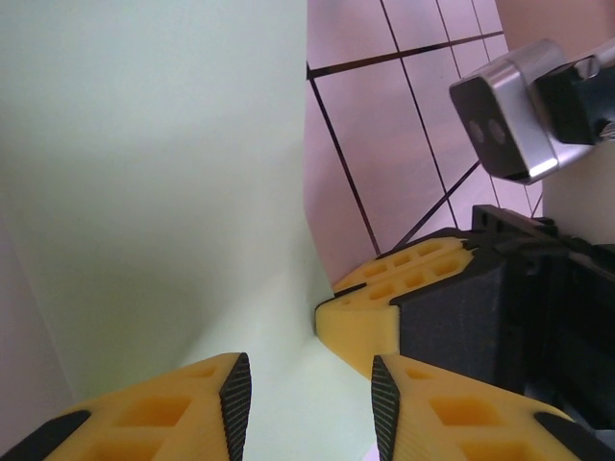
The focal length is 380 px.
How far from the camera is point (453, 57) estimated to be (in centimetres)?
31.5

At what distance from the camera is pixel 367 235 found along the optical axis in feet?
0.632

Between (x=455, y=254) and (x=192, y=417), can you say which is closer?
(x=192, y=417)

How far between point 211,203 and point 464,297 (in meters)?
0.089

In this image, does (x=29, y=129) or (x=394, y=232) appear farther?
(x=394, y=232)

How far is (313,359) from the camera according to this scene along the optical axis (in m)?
0.154

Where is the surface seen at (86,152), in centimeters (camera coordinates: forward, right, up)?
(10.2, -5.9, 2.2)

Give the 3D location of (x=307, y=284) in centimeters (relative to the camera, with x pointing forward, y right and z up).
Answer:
(15.6, 0.1, -2.1)

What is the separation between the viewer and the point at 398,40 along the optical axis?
0.247 metres

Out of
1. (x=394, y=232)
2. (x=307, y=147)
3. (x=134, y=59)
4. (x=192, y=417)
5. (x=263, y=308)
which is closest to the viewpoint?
(x=192, y=417)

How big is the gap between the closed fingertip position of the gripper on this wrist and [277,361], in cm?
5.0

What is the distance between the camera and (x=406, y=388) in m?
0.071

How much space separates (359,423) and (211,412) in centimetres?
12.7

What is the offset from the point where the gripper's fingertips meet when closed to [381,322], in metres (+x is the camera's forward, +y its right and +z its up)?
(0.032, 0.024, 0.004)

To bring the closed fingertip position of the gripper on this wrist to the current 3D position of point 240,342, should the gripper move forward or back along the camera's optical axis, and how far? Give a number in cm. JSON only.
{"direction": "forward", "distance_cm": 3.7}

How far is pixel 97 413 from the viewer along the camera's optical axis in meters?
0.063

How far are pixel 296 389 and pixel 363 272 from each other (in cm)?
5.5

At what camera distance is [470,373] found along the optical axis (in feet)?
0.421

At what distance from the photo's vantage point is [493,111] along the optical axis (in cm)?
12.4

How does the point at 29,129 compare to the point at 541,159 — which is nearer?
the point at 29,129

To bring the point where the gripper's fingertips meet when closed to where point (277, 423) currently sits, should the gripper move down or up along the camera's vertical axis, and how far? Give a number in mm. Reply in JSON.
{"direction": "down", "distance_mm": 35}

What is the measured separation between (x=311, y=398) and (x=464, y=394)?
0.093 m

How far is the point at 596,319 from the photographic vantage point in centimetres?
11.5

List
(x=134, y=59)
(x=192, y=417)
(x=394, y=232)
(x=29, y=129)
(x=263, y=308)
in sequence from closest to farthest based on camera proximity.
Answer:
(x=192, y=417) < (x=29, y=129) < (x=134, y=59) < (x=263, y=308) < (x=394, y=232)

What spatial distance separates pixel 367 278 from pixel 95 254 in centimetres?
9.9

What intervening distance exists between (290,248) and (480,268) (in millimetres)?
70

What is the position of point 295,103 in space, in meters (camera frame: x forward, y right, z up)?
(0.166, -0.004, 0.057)
